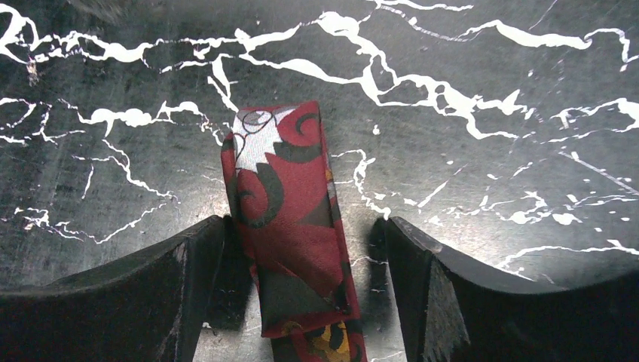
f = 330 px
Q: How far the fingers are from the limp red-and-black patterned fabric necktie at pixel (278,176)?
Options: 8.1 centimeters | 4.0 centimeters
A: 4.0 centimeters
